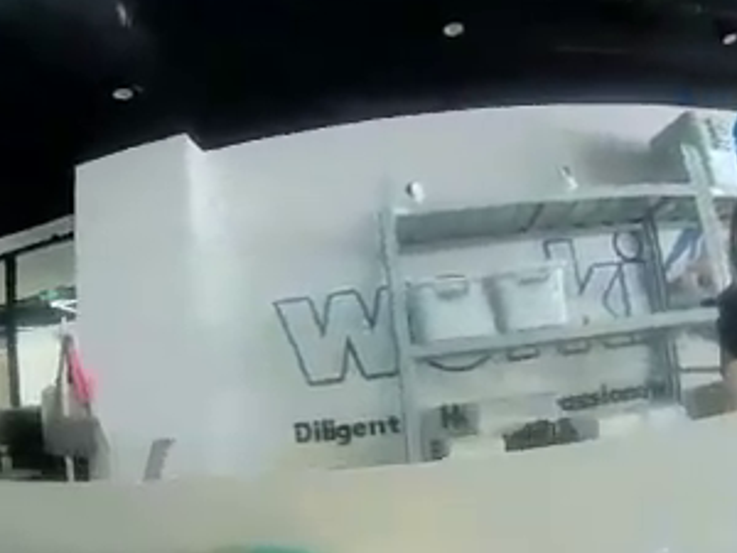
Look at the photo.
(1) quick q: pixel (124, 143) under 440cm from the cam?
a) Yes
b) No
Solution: a) Yes
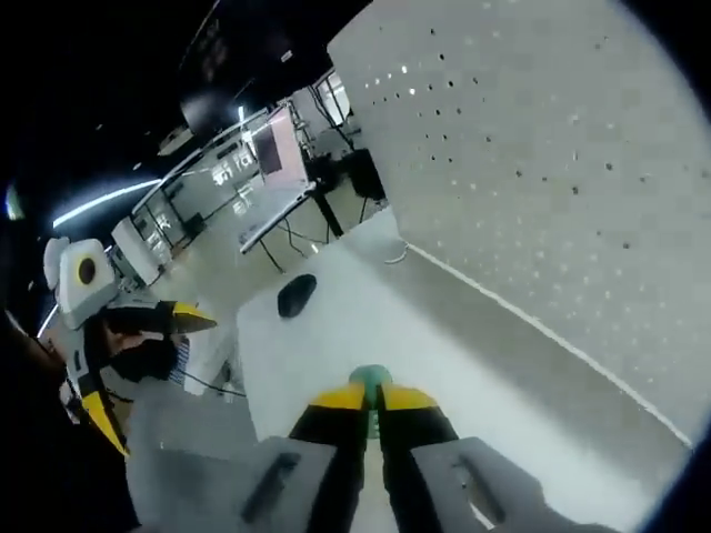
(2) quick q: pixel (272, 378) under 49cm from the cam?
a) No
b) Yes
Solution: b) Yes
